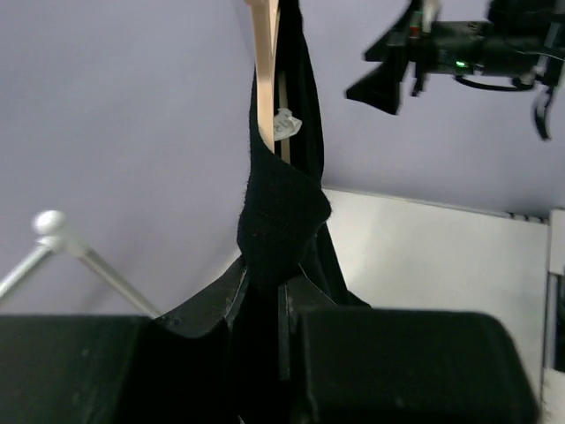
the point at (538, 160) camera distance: 29 inches.
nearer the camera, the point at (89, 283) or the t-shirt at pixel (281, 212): The t-shirt at pixel (281, 212).
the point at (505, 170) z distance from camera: 31 inches.
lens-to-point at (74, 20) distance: 21 inches.
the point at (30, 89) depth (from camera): 20 inches.
